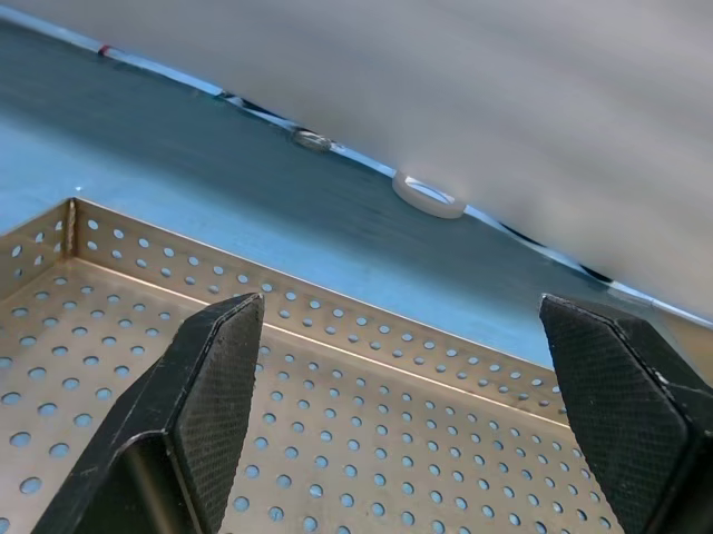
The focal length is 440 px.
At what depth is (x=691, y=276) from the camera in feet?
1.755

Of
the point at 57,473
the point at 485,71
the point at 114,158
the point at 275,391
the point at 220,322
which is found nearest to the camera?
the point at 220,322

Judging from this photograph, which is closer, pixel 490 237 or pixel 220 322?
pixel 220 322

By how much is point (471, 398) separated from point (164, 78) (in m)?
0.526

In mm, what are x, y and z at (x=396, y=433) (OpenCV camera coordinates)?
(24, 91, 243)

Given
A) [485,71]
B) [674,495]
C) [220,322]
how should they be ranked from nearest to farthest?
[674,495] → [220,322] → [485,71]

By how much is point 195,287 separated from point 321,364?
0.090 meters

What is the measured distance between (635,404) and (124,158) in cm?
40.4

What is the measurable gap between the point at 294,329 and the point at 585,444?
21.0 cm

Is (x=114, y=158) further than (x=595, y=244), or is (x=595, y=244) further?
(x=595, y=244)

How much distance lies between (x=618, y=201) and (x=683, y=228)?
0.082m

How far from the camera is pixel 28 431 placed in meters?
0.175

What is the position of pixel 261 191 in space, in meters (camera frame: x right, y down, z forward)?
(-0.086, -0.073, 0.413)

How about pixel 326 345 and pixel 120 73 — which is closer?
pixel 326 345

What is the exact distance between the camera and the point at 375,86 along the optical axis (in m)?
0.496

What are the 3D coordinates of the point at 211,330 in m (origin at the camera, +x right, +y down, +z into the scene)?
(-0.025, 0.011, 0.078)

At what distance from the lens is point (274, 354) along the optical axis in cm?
25.8

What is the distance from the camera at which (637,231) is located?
51.6 centimetres

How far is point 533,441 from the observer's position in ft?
0.914

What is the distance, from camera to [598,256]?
1.780ft

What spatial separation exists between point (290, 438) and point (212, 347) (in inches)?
6.27

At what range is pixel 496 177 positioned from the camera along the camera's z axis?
520mm

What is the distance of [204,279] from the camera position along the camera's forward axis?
26.6cm
